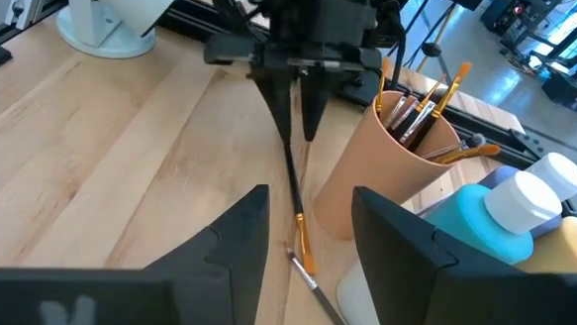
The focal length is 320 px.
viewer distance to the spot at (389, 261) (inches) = 3.0
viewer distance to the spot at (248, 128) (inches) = 14.3
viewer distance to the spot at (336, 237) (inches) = 12.1
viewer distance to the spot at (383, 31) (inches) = 15.5
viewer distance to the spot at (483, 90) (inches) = 119.0
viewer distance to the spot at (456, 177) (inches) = 17.5
